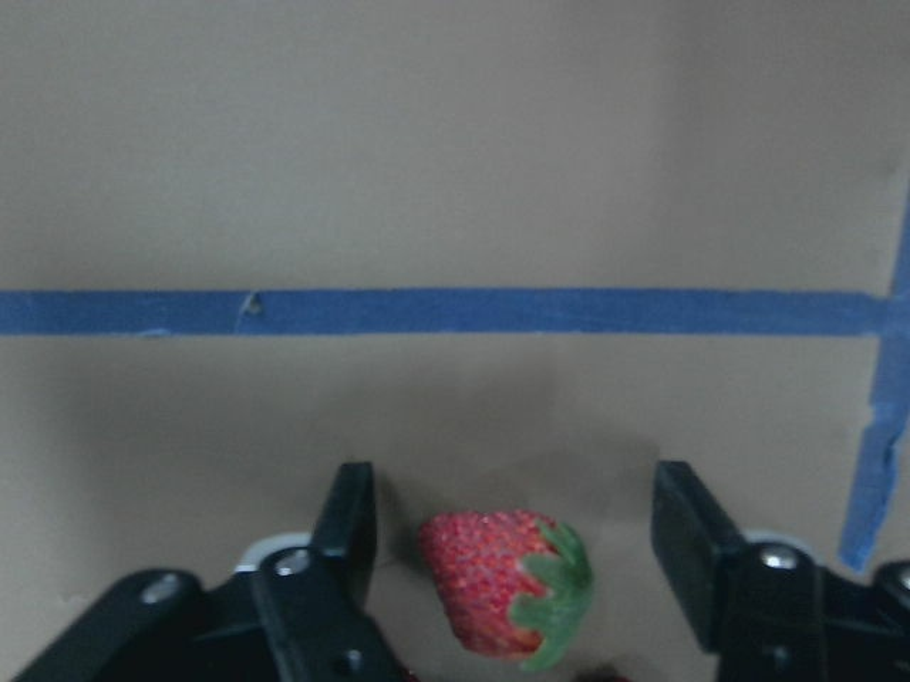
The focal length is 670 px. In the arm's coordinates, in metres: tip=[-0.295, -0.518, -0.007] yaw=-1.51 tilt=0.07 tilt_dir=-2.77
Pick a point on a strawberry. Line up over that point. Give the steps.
Strawberry: at (514, 578)
Spot straight below the gripper: (514, 499)
Offset right in the picture ≈ -0.002 m
Offset up in the picture ≈ 0.001 m
Picture right, in the arm's axes = (cos(yaw), sin(yaw)) = (cos(-1.51), sin(-1.51)) = (0.061, -0.998)
Picture up, in the arm's axes = (-sin(yaw), cos(yaw)) = (0.998, 0.061)
Move = offset right * picture right + offset up * picture up = -0.002 * (0.061, -0.998) + 0.001 * (0.998, 0.061) = (0.001, 0.002) m
New position = tip + move = (-0.295, -0.518) + (0.001, 0.002) = (-0.294, -0.516) m
Distance to move = sqrt(0.001^2 + 0.002^2) = 0.002 m
Lined up before moving (within 0.02 m)? 0.002 < 0.02, so yes
